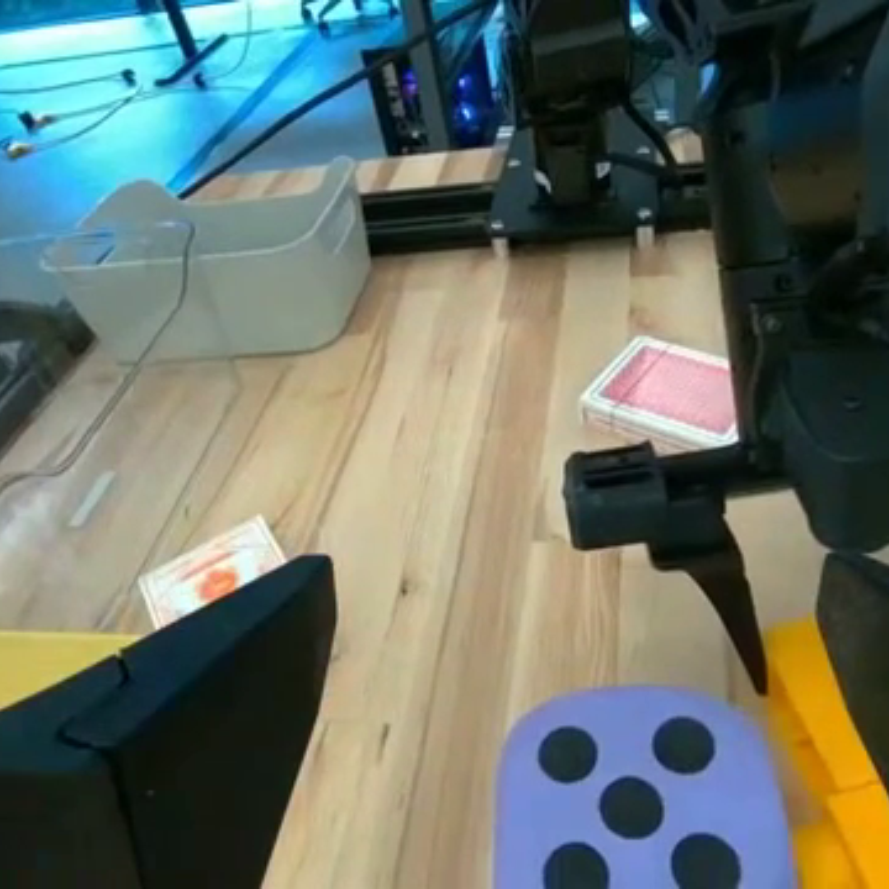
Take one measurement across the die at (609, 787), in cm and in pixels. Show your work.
Physical size ≈ 7.5 cm
Edges: (497, 787), (776, 787)
Size in pixels = 776 - 497 = 279 px
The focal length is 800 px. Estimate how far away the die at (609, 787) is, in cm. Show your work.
Distance = focal length · physical size / size in pixels = 800 · 7.5 / 279 = 21.5 cm
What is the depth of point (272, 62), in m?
3.723
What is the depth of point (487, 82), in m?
2.338
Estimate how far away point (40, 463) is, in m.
0.497
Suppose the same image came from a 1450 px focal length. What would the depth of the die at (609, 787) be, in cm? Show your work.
Distance = focal length · physical size / size in pixels = 1450 · 7.5 / 279 = 39.0 cm
